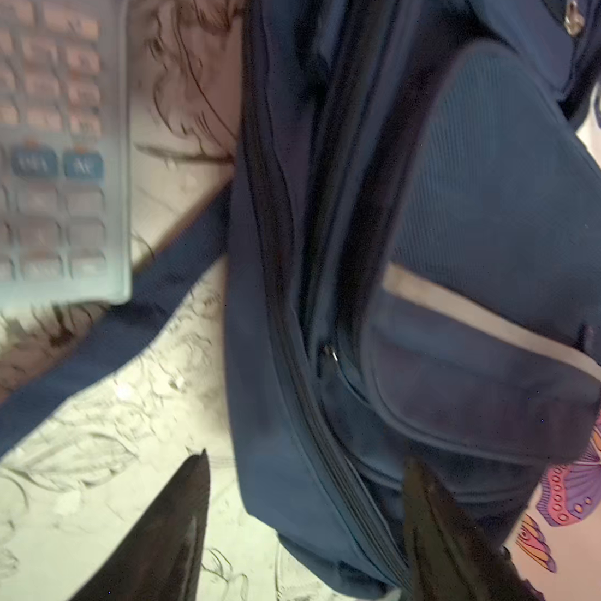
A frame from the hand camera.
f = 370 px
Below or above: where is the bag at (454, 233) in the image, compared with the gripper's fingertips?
above

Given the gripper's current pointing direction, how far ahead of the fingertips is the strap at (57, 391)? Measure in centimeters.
4.6 centimeters

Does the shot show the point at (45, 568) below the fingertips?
yep

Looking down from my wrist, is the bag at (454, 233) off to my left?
nope

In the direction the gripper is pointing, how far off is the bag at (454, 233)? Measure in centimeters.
8.1 centimeters

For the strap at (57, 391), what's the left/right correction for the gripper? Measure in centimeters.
9.3 centimeters left

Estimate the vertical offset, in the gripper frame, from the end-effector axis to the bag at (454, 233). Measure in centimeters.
3.1 centimeters up

